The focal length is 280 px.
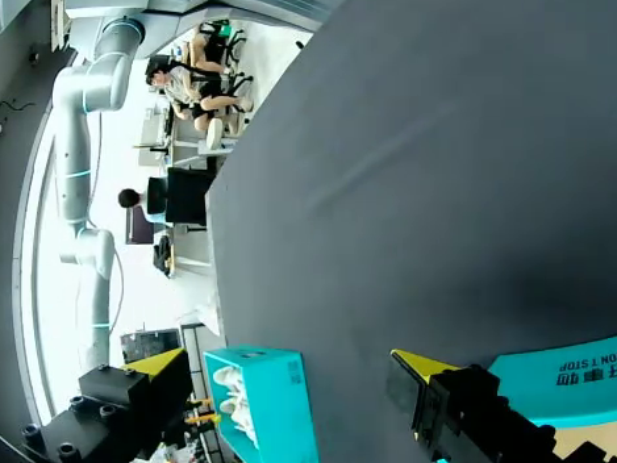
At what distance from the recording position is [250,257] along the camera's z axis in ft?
2.549

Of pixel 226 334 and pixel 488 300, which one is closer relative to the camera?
pixel 488 300

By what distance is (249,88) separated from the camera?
111.84 inches

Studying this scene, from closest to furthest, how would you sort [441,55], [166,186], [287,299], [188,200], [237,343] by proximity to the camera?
[441,55], [287,299], [237,343], [166,186], [188,200]

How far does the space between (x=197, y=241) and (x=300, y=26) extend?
9.340 ft

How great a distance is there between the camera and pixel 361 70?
1.344 feet

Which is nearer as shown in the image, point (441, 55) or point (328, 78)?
point (441, 55)

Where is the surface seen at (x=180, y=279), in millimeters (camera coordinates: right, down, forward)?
(-1510, 558, 3017)

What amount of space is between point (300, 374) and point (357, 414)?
0.172 metres

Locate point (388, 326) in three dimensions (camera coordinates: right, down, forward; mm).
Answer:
(117, 135, 371)

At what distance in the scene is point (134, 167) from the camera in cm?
308.3

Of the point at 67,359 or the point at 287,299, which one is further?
the point at 67,359

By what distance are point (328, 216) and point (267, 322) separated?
0.359 metres

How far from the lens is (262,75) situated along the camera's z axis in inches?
100.91

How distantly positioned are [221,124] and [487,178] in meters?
2.631

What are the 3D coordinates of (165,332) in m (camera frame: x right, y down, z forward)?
(-1.435, 1.001, 2.394)

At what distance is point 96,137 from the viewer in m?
2.829

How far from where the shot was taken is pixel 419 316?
33.0 cm

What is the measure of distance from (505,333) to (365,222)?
0.257 metres

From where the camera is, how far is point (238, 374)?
0.636 m

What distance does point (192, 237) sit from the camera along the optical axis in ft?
10.306

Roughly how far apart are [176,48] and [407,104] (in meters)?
4.698

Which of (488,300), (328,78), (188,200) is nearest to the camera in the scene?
(488,300)
